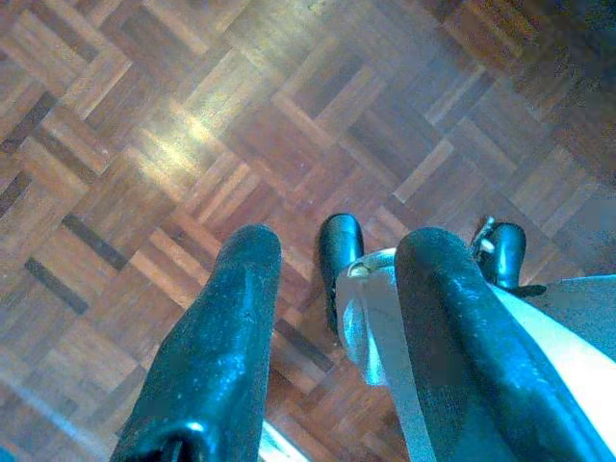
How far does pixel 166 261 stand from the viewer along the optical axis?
2.176 ft

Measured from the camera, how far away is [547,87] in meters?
0.648

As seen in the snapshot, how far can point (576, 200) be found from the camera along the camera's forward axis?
0.660 m

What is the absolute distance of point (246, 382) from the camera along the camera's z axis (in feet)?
0.184

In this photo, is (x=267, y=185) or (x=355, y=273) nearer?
(x=355, y=273)

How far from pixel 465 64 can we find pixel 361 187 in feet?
0.886

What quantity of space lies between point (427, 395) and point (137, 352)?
0.698 metres

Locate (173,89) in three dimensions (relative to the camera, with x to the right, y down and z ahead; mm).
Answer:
(-219, -234, 642)

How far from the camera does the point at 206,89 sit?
0.642 meters

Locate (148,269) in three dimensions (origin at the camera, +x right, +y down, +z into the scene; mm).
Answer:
(-268, 65, 664)

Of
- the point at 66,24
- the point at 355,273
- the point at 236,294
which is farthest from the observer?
the point at 66,24

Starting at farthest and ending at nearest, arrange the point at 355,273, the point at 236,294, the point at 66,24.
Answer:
the point at 66,24
the point at 355,273
the point at 236,294

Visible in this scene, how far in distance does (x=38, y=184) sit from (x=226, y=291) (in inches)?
29.05

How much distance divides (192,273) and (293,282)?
17.2 cm

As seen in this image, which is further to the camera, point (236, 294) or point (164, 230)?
point (164, 230)

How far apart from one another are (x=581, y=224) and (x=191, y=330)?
0.782m

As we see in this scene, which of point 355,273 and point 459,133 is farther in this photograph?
point 459,133

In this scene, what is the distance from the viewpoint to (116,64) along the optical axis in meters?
0.640

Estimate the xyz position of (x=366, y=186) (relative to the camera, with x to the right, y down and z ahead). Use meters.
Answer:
(0.102, -0.075, 0.655)

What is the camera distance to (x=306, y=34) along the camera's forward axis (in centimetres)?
63.5

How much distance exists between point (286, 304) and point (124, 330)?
283 mm

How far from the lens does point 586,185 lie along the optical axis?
658 mm

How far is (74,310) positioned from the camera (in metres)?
0.669
